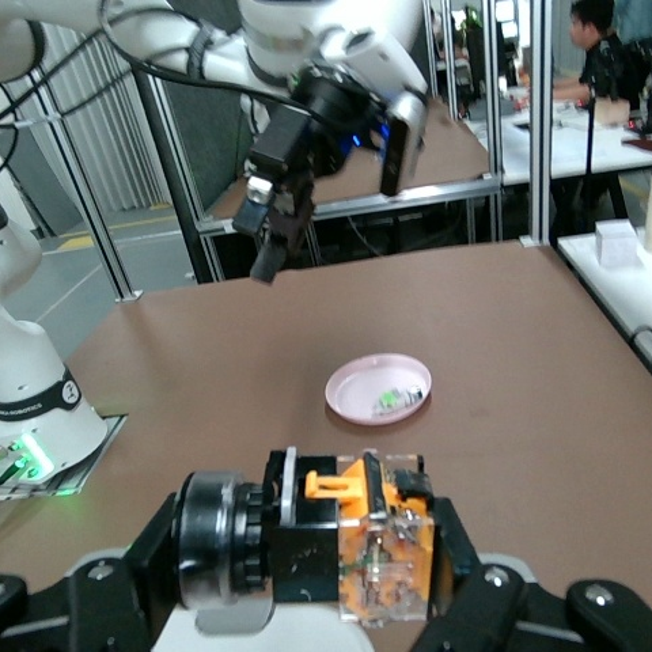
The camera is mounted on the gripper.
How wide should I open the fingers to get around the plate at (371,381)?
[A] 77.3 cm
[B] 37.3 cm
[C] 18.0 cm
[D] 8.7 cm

C

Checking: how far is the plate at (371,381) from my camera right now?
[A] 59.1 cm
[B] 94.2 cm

B

